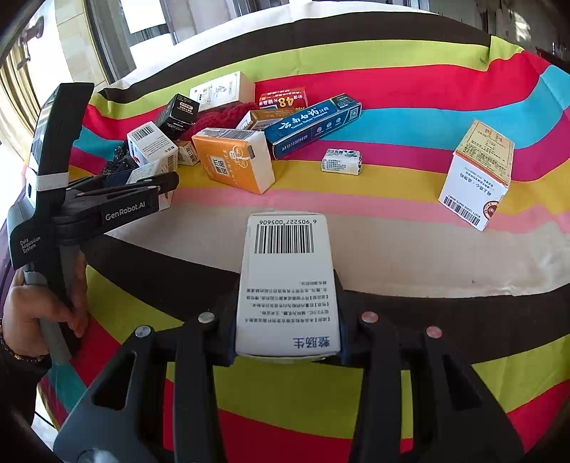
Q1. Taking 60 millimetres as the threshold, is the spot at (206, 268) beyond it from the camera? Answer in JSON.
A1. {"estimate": true}

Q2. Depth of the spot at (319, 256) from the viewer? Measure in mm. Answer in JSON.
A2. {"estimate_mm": 95}

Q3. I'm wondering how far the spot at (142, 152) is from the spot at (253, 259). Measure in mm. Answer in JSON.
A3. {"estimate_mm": 206}

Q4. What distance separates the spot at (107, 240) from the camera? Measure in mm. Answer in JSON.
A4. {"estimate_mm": 190}

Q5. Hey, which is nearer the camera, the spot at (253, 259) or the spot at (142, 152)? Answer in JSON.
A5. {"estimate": "spot at (253, 259)"}

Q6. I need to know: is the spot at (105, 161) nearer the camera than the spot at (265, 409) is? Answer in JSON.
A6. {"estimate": false}

